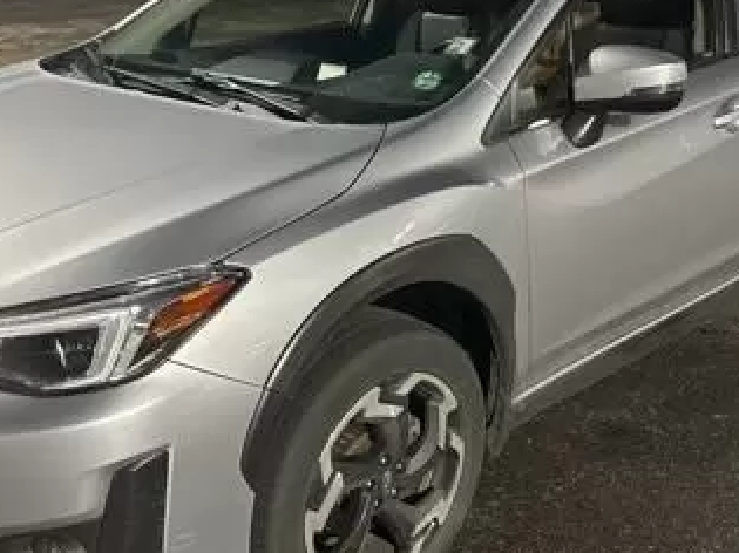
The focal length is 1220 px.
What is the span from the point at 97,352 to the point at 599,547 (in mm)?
1603

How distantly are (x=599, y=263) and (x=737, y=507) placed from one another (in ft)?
2.73

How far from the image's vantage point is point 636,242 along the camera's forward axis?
3437 mm

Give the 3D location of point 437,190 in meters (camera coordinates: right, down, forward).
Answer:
(0.16, -0.20, 2.81)

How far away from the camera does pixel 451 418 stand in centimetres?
297

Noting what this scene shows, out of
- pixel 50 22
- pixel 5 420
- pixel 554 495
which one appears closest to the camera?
pixel 5 420

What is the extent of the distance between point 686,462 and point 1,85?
93.0 inches

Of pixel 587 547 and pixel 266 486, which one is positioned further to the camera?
pixel 587 547

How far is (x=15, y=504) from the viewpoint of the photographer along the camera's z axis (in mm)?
2230

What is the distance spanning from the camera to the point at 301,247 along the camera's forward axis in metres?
2.51

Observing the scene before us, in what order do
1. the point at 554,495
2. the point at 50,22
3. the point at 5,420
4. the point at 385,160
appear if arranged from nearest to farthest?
1. the point at 5,420
2. the point at 385,160
3. the point at 554,495
4. the point at 50,22

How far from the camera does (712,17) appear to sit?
12.6ft

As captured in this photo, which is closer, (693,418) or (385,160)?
(385,160)

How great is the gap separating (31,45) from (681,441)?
32.3 feet

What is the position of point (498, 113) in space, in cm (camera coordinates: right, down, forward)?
(32, -40, 302)

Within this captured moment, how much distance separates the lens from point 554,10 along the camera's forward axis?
3219mm

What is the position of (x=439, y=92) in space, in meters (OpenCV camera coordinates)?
(0.18, -0.46, 3.08)

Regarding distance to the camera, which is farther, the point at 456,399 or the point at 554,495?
the point at 554,495

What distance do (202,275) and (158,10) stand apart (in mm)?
2009

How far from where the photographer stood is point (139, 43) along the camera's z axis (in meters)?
3.92

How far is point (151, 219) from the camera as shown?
2.52m

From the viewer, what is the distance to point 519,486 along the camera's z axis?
141 inches

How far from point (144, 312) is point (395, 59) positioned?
1.36 metres
